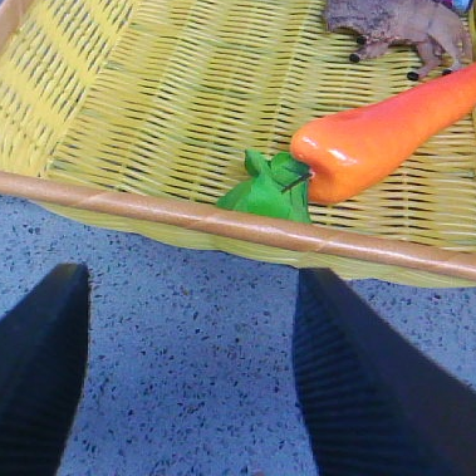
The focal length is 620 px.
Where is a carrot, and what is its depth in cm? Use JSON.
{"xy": [352, 148], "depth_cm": 28.7}
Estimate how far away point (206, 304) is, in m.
0.289
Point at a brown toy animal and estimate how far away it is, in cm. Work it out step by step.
Position in the image: (388, 14)
Edge pixels: (325, 8), (471, 52)
Size in pixels = sqrt((471 - 325)**2 + (52 - 8)**2) = 152 px
True size ~ 8.9 cm
Depth = focal length * true size / size in pixels = 620 * 8.9 / 152 = 36.3 cm
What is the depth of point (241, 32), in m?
0.395
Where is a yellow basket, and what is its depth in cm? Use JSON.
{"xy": [112, 96], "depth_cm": 35.7}
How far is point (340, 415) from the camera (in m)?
0.069
